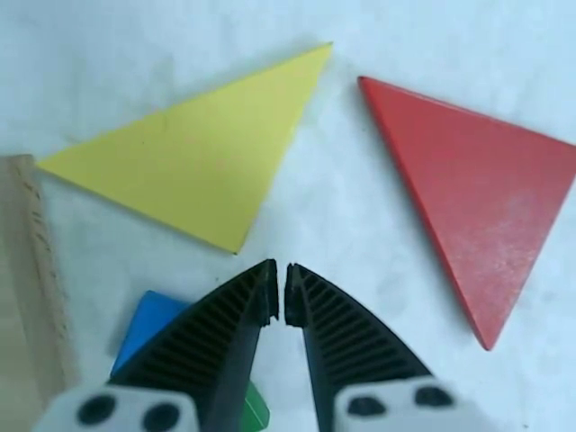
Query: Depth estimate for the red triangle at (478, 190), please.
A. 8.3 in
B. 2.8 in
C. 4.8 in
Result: C
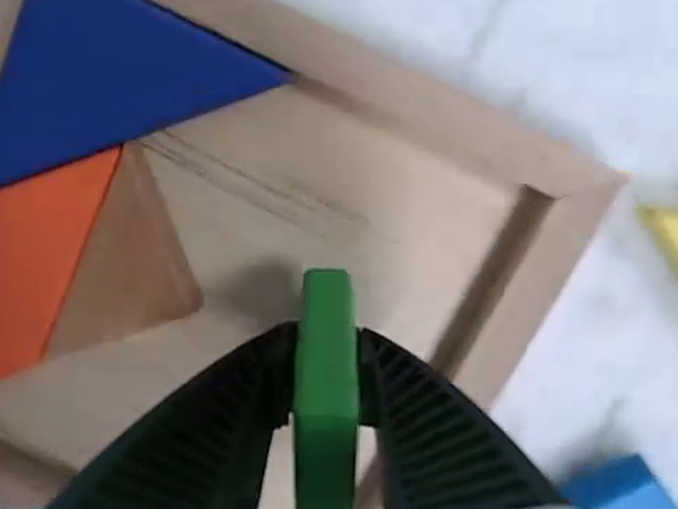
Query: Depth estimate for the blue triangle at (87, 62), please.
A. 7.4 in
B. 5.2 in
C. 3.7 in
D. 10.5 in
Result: B
